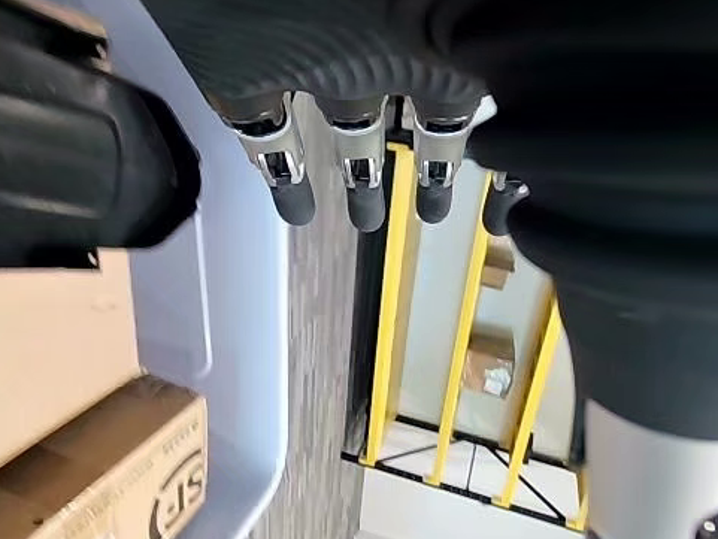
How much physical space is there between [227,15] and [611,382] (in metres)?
0.080

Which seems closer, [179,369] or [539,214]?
[539,214]

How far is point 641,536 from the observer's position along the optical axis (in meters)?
0.063

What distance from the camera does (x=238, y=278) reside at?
39.2cm

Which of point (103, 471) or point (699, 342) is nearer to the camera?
point (699, 342)

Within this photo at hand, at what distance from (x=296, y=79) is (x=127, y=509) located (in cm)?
32.9

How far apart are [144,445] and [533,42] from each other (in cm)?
34.7

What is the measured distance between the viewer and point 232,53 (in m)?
0.089

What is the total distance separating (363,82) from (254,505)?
42.9 centimetres

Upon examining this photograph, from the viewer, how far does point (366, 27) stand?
0.075 m

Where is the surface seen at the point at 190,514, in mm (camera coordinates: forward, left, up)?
(388, 143, -208)

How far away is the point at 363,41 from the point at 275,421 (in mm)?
397

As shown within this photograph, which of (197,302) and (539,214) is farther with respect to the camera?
(197,302)

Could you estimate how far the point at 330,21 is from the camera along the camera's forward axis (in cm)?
7.6

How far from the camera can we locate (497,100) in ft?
0.214

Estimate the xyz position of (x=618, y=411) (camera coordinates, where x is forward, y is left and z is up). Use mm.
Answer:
(62, -36, -20)

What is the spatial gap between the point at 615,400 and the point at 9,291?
289mm

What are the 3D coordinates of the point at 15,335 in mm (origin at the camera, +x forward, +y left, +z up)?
(255, 179, -35)

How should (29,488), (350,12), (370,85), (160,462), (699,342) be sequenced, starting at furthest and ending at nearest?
1. (160,462)
2. (29,488)
3. (370,85)
4. (350,12)
5. (699,342)

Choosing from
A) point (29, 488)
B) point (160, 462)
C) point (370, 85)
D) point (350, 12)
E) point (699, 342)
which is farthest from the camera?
point (160, 462)

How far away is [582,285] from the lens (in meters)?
0.059

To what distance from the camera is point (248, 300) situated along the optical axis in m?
0.395

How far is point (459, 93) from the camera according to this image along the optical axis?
0.102 meters
